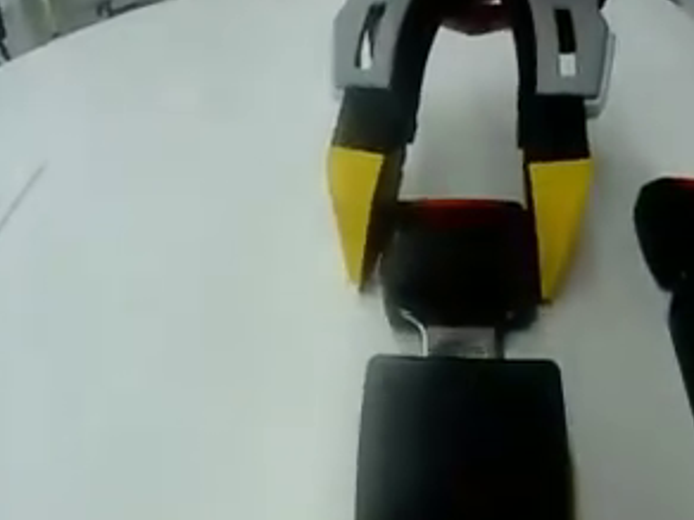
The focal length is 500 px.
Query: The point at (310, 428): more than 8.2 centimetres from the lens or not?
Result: Yes
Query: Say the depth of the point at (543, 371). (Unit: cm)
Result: It's about 11.1 centimetres away.
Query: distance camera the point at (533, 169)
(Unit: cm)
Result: Roughly 15.4 centimetres.
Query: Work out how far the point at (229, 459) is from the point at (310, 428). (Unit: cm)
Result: Somewhere around 2.8 centimetres.
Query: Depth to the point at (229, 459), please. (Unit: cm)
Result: The camera is 14.3 centimetres from the point at (229, 459).
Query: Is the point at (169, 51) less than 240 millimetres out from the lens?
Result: No
